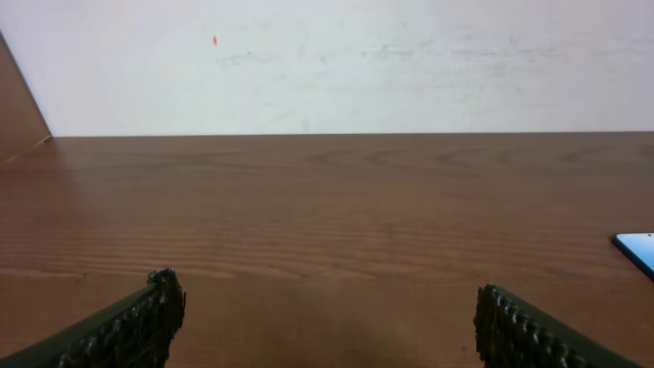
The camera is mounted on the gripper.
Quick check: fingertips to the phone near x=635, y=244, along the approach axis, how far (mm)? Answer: About 210 millimeters
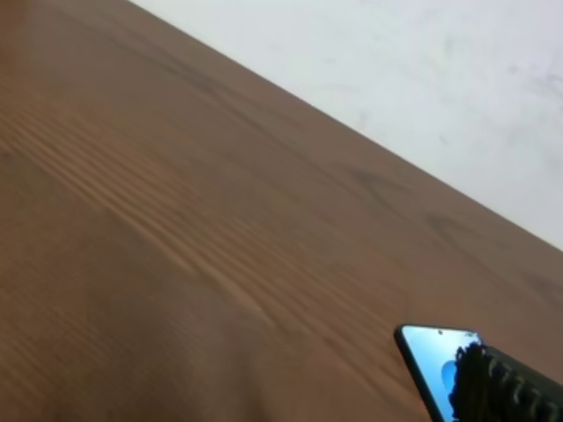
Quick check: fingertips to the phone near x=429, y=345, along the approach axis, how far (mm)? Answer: About 198 millimeters
